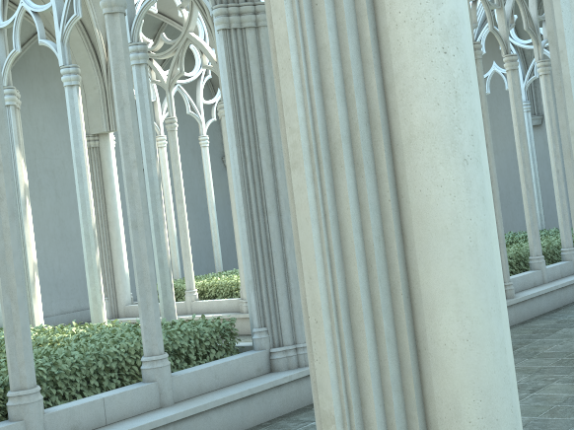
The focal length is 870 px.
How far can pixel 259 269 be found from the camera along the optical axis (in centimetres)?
881

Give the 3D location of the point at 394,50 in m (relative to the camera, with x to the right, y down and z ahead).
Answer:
(0.29, -0.44, 2.32)

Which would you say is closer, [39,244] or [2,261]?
[2,261]

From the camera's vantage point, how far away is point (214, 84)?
86.8 ft

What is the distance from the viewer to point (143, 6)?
991 cm

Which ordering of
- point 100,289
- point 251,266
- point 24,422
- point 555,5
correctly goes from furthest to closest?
1. point 100,289
2. point 251,266
3. point 24,422
4. point 555,5

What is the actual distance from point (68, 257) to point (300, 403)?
14.8 meters

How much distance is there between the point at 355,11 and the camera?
236 centimetres

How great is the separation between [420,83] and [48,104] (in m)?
21.0

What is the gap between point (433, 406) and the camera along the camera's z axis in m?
2.32

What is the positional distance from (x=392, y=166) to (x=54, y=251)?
67.3 ft

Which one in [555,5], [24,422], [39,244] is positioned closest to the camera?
[555,5]

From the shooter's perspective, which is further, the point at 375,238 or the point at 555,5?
the point at 555,5

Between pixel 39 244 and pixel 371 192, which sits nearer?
pixel 371 192

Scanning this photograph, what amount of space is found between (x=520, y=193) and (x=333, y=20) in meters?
24.3

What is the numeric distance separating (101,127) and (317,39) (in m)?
15.8

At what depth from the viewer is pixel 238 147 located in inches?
347

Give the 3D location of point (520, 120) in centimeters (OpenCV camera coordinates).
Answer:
(374, -151, 1377)

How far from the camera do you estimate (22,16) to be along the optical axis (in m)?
11.5

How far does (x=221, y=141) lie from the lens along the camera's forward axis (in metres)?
26.7

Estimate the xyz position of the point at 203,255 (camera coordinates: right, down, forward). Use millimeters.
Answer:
(-2402, 1182, 25673)

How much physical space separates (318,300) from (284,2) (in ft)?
2.58

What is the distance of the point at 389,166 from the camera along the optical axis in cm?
234
